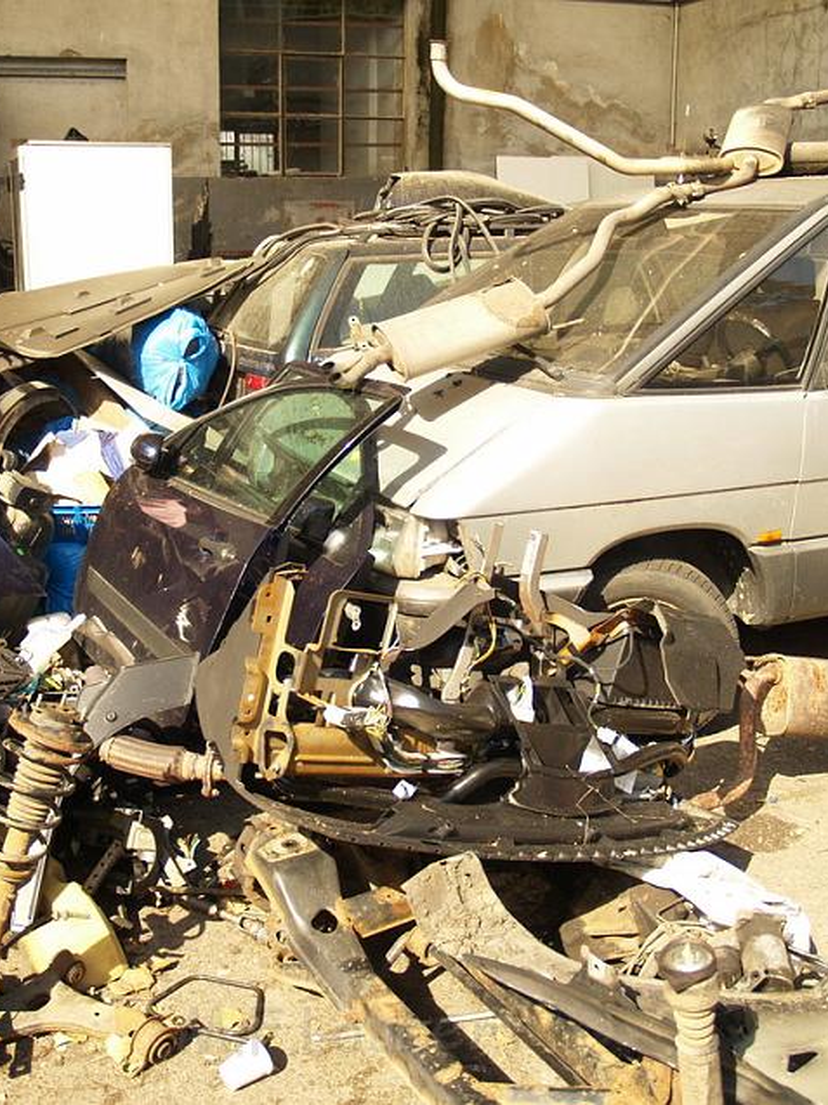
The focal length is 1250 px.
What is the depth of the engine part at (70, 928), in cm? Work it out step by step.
Edges: (43, 920), (123, 971)
Real size ≈ 25.1 cm
Apparent size = √((123 - 43)² + (971 - 920)²) = 95 px
Distance = focal length × real size / apparent size = 1250 × 25.1 / 95 = 330.3 cm
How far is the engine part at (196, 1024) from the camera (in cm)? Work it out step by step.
Edges: (145, 1002), (263, 1022)
Real size ≈ 31.1 cm
Apparent size = √((263 - 145)² + (1022 - 1002)²) = 120 px
Distance = focal length × real size / apparent size = 1250 × 31.1 / 120 = 324.0 cm
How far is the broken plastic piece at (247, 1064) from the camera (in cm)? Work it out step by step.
Edges: (219, 1077), (270, 1051)
Real size ≈ 14.0 cm
Apparent size = √((270 - 219)² + (1077 - 1051)²) = 57 px
Distance = focal length × real size / apparent size = 1250 × 14.0 / 57 = 307.0 cm
